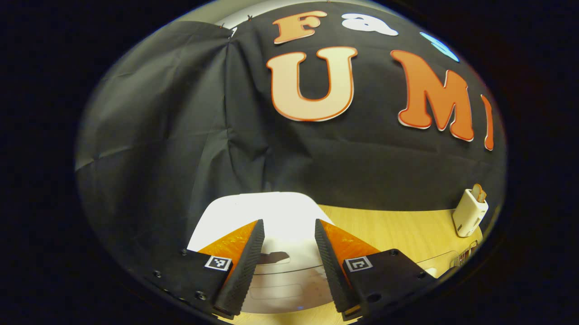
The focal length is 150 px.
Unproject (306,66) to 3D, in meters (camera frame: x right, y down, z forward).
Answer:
(0.045, -0.283, 0.283)

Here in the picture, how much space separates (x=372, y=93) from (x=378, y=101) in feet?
0.084

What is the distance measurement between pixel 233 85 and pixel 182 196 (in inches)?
17.51

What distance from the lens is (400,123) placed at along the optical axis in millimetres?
221

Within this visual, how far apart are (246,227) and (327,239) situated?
7.7cm

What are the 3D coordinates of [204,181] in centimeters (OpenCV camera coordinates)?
(-28.4, 6.2, 42.3)

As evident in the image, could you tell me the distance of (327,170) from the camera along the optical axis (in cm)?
34.8

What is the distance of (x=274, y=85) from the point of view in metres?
0.336

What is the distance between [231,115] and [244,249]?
458 millimetres

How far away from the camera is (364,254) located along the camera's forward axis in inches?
2.94

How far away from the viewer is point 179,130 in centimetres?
34.0

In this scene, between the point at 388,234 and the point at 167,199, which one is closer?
the point at 388,234

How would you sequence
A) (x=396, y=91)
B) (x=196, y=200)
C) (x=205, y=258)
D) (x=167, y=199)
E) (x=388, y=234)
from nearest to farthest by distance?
(x=205, y=258)
(x=396, y=91)
(x=388, y=234)
(x=167, y=199)
(x=196, y=200)

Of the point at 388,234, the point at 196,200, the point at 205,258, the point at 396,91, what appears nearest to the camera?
the point at 205,258

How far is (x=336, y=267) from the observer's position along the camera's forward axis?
6.6 centimetres

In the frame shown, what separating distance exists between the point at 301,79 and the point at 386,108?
21.7 cm

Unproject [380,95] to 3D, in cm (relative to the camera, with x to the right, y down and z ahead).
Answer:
(19.3, -16.8, 22.9)

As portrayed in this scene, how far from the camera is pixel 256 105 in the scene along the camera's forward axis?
1.381 ft

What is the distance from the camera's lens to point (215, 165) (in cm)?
43.7

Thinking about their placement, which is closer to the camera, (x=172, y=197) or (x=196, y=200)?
(x=172, y=197)

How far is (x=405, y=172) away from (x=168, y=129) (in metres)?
0.644

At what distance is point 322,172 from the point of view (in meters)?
0.355

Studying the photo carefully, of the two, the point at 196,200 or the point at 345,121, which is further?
the point at 196,200
